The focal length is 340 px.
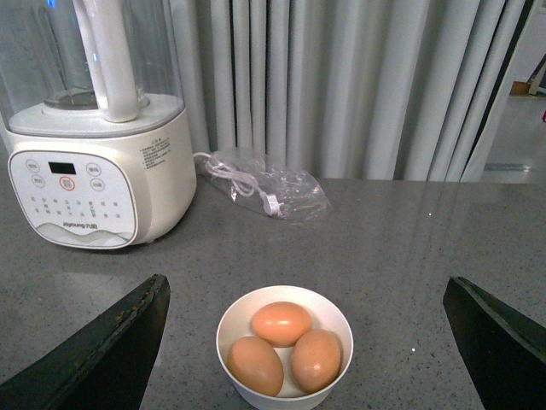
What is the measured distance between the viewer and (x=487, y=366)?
8.3cm

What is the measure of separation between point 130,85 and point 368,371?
0.383m

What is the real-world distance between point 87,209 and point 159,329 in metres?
0.366

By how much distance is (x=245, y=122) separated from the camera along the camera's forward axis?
62.7cm

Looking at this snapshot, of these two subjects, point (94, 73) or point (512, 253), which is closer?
point (94, 73)

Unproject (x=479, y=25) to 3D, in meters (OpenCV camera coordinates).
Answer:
(0.320, -0.287, 0.524)

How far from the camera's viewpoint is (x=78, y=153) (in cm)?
36.5

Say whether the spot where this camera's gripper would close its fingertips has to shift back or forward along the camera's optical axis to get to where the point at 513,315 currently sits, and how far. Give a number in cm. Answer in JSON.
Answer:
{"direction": "back", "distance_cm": 2.1}

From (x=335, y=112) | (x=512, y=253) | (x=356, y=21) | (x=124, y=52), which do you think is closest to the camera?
(x=124, y=52)

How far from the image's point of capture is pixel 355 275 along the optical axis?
1.415 ft

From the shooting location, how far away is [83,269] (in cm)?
43.1

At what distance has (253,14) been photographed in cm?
52.1

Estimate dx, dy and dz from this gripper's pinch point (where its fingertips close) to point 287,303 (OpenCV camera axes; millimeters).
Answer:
(6, 70, 235)

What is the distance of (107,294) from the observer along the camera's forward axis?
395mm

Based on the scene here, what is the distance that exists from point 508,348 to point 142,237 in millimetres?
422

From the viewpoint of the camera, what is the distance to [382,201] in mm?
602

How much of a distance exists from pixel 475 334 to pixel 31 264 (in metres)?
0.510

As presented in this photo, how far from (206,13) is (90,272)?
42.8 cm

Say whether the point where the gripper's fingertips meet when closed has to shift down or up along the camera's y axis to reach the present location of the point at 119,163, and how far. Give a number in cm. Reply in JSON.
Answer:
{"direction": "up", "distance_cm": 7.3}

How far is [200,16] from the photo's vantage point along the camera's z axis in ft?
1.779

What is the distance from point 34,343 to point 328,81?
56.5 cm

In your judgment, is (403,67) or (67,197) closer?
(67,197)

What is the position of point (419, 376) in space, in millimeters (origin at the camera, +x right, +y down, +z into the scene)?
(135, 154, 312)

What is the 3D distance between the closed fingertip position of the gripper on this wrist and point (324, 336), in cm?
22.3

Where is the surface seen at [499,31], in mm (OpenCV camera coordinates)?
(353, -279, 527)

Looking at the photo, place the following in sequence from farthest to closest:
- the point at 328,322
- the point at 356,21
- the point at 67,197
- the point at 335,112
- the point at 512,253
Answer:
the point at 335,112
the point at 356,21
the point at 512,253
the point at 67,197
the point at 328,322

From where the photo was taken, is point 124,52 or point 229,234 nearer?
point 124,52
